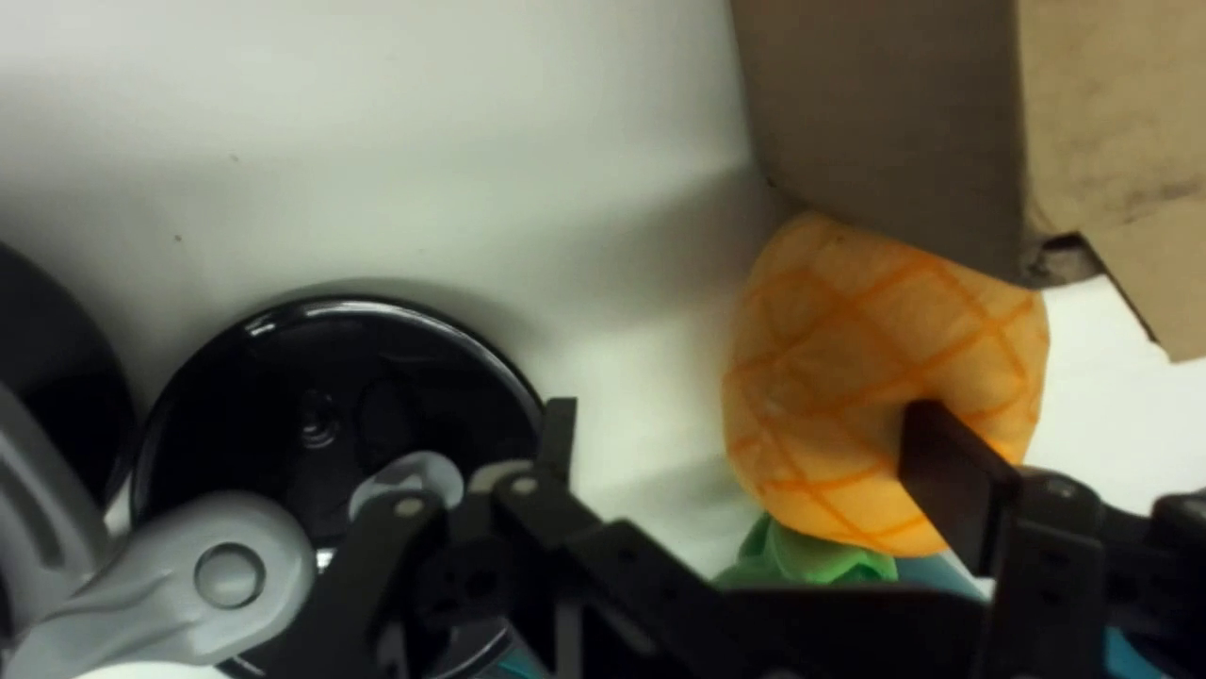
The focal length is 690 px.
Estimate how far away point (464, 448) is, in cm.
19.2
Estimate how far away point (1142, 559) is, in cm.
11.1
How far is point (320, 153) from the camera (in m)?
0.173
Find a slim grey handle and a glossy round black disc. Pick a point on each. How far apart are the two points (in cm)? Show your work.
Slim grey handle: pixel (159, 594), depth: about 18.1 cm
Glossy round black disc: pixel (273, 406), depth: about 18.4 cm
Offset in the image plane: about 5.6 cm
Depth offset = 18.4 - 18.1 = 0.3 cm
Distance = sqrt(offset in the image plane^2 + depth offset^2) = sqrt(5.6^2 + 0.3^2) = 5.6 cm
